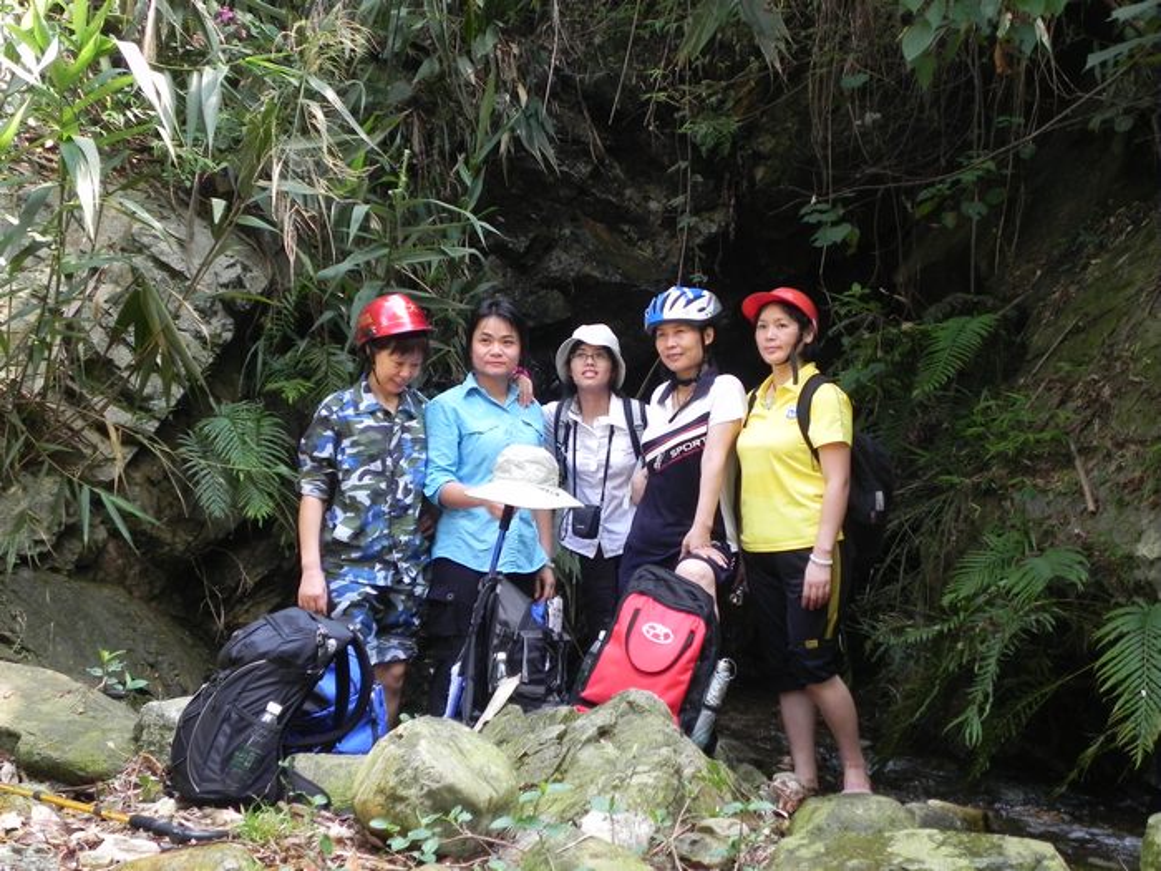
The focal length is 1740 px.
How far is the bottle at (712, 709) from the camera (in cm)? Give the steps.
Edge pixels: (730, 659), (698, 747)
Actual span ~ 26.0 cm
Apparent span = sqrt((730 - 698)**2 + (747 - 659)**2) = 94 px
Distance from the camera = focal length * actual span / apparent span = 1740 * 26.0 / 94 = 481.3 cm
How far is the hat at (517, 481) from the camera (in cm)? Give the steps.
Edge pixels: (467, 491), (580, 504)
Actual span ~ 32.6 cm
Apparent span = sqrt((580 - 467)**2 + (504 - 491)**2) = 114 px
Distance from the camera = focal length * actual span / apparent span = 1740 * 32.6 / 114 = 497.6 cm
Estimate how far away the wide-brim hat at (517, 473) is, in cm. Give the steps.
Edge pixels: (468, 490), (581, 505)
Actual span ~ 32.5 cm
Apparent span = sqrt((581 - 468)**2 + (505 - 490)**2) = 114 px
Distance from the camera = focal length * actual span / apparent span = 1740 * 32.5 / 114 = 496.1 cm
